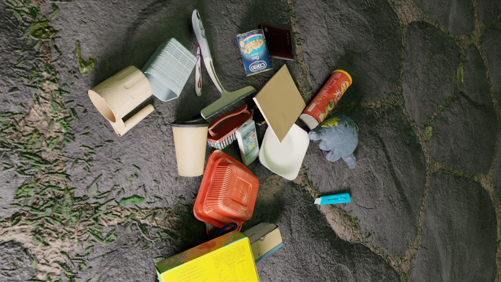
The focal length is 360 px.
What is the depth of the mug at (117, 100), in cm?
77.8
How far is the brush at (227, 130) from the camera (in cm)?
93.4
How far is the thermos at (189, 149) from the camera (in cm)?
85.9
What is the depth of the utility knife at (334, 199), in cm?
118.7
